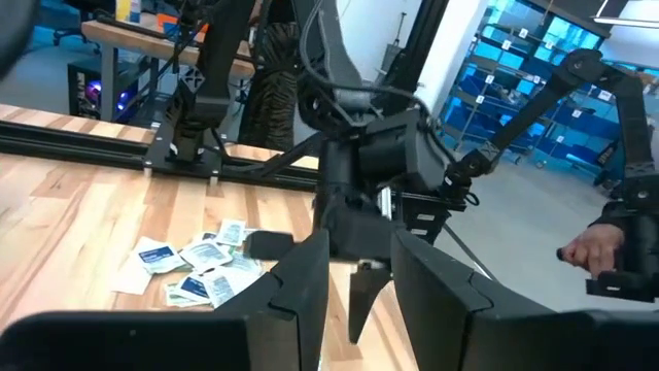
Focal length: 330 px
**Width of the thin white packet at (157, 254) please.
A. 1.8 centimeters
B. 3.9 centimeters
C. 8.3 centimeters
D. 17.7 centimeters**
B.

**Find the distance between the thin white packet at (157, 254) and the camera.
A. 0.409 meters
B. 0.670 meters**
A.

